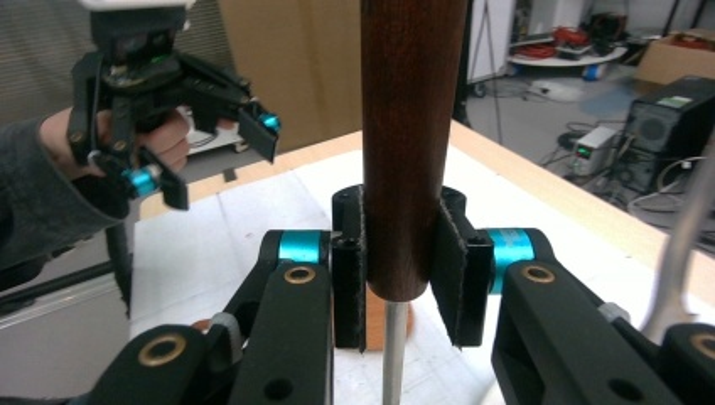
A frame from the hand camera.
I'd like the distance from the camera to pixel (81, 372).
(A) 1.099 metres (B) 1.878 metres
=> A
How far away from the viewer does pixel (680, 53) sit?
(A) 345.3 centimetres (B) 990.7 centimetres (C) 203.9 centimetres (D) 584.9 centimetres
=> C
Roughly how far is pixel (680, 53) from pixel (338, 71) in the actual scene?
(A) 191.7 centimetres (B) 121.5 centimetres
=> A
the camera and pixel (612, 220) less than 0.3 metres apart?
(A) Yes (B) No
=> B
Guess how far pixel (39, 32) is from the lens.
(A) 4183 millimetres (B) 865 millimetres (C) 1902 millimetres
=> C
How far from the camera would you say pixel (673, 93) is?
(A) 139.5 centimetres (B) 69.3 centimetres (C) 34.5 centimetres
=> A
